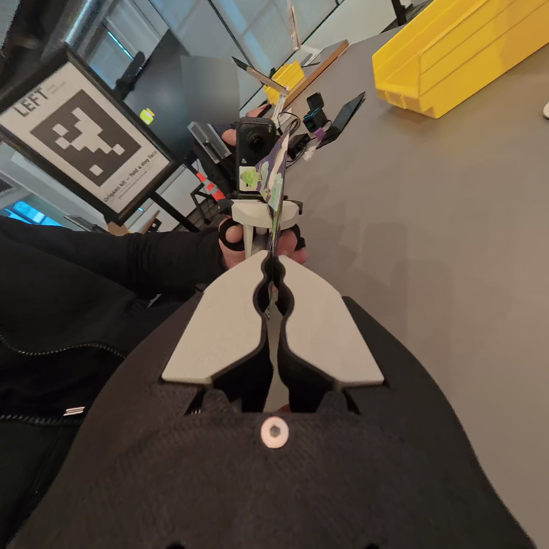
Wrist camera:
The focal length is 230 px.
- Find the real distance, not the image one, between the spot at pixel column 129, row 226 and the spot at pixel column 112, row 79. I need it in millimetres.
= 2369
- Distance of the spot at pixel column 129, row 226 from the lens? I need it in millimetres.
= 4501
- distance from camera to the spot at pixel column 62, row 457? I need it in millimetres.
= 203
